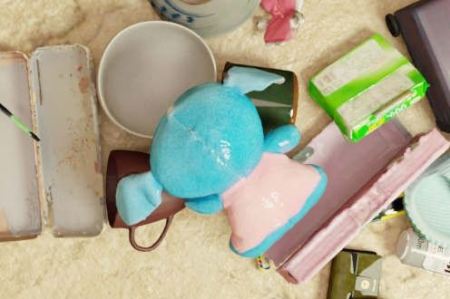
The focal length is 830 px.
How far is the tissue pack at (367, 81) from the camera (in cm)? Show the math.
Edge pixels: (327, 113), (407, 59)
Actual size ~ 11.1 cm
Apparent size = sqrt((407 - 327)**2 + (113 - 59)**2) = 97 px
Depth = focal length * actual size / apparent size = 830 * 11.1 / 97 = 95.0 cm
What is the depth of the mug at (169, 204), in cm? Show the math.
Edge pixels: (145, 152), (145, 252)
Actual size ~ 11.2 cm
Apparent size = 252 - 152 = 100 px
Depth = focal length * actual size / apparent size = 830 * 11.2 / 100 = 93.0 cm
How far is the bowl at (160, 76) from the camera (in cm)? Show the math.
Edge pixels: (105, 113), (195, 32)
Actual size ~ 13.6 cm
Apparent size = sqrt((195 - 105)**2 + (113 - 32)**2) = 121 px
Depth = focal length * actual size / apparent size = 830 * 13.6 / 121 = 93.3 cm
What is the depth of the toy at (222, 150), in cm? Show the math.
Edge pixels: (118, 183), (327, 182)
Actual size ~ 21.6 cm
Apparent size = sqrt((327 - 118)**2 + (183 - 182)**2) = 209 px
Depth = focal length * actual size / apparent size = 830 * 21.6 / 209 = 85.8 cm
